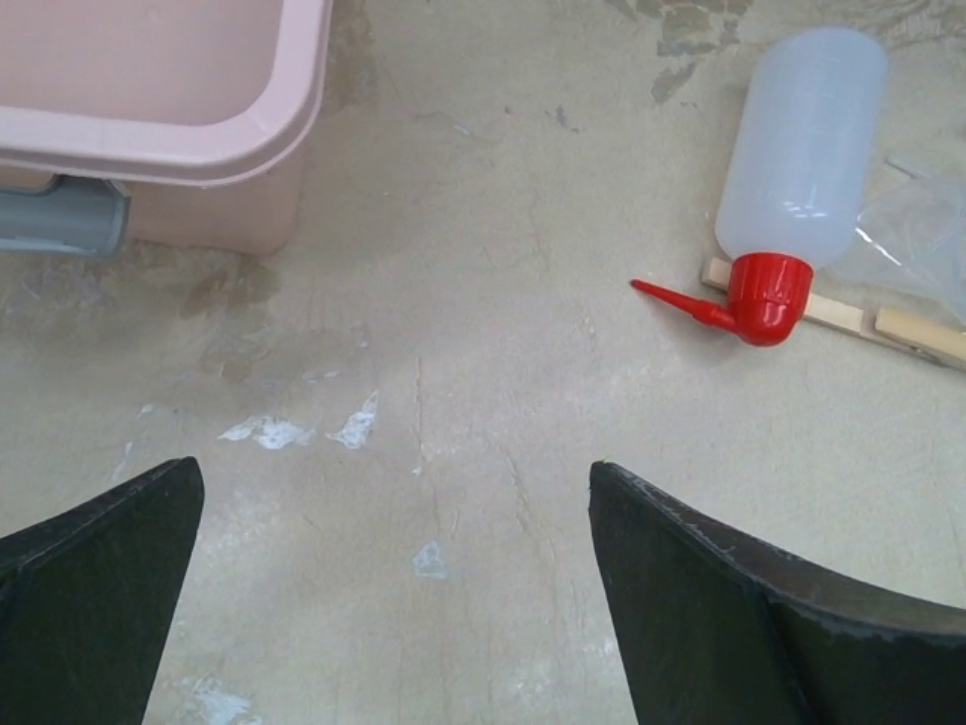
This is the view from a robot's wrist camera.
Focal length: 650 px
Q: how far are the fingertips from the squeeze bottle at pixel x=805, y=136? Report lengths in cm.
26.4

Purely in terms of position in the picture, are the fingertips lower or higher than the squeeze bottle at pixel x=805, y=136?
lower

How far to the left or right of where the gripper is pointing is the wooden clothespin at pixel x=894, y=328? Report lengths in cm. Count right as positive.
24.0

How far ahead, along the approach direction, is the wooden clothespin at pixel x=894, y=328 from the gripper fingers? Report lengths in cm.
14.7

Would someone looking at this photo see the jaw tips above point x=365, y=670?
yes

